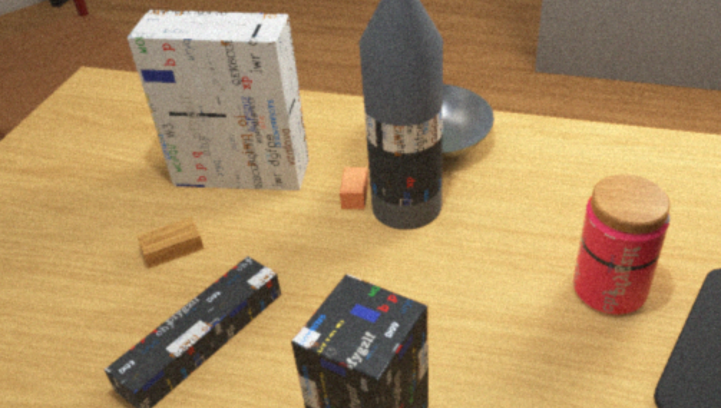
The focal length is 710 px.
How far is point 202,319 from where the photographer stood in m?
0.74

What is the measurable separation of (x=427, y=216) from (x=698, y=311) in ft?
1.07

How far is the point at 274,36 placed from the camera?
0.79 m

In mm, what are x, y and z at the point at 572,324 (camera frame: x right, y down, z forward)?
(225, 128, 736)

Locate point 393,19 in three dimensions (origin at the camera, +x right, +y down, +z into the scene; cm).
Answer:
(3.3, -18.3, 69.7)

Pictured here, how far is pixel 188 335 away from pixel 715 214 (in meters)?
0.63

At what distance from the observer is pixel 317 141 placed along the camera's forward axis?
100.7 cm

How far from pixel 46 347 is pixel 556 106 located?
202.5 cm

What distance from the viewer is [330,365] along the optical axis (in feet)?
1.62

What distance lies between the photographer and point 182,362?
0.71 metres

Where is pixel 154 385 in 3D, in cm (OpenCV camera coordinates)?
(-18.9, 16.8, 69.6)

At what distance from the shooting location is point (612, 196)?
26.74 inches

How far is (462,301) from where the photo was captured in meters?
0.77

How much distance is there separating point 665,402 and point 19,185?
2.690 feet

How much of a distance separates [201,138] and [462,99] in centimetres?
36.5

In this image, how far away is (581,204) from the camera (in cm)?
87.2

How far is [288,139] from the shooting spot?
0.87 meters

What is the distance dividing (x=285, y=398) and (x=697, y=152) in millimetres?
638
